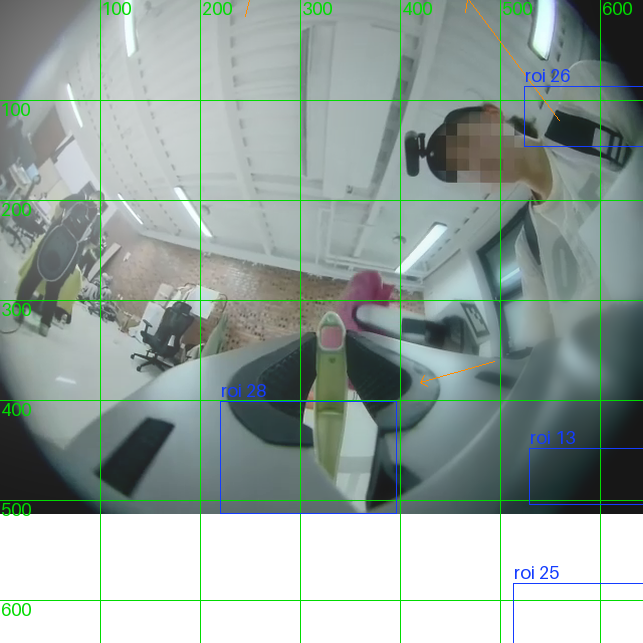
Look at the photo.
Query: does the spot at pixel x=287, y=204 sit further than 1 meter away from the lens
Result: yes
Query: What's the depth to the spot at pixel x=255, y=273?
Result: 2.94 meters
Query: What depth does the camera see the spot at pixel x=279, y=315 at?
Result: 2.53 meters
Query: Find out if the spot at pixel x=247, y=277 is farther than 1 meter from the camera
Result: yes
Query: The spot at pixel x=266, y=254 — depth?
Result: 3.19 meters
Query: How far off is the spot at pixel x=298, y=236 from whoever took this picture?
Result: 2.85 meters
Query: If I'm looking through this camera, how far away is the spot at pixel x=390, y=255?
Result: 2.86 meters
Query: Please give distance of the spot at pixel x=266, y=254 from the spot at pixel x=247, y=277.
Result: 0.65 meters
